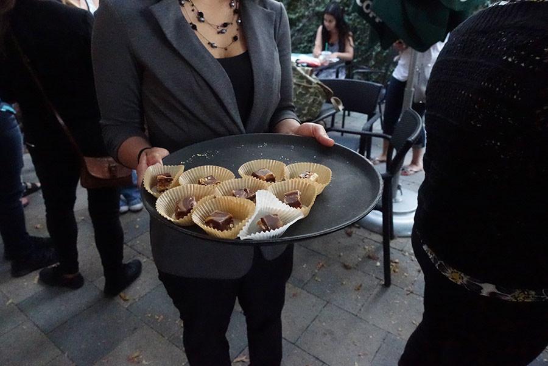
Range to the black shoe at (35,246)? Approx. 230.5 centimeters
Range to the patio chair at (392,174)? Approx. 201.0 centimeters
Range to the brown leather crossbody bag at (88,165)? Approx. 168.8 centimeters
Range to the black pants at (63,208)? Approx. 188.5 centimeters
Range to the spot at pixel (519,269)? Approx. 106.9 centimeters
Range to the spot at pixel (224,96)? Approx. 119.8 centimeters
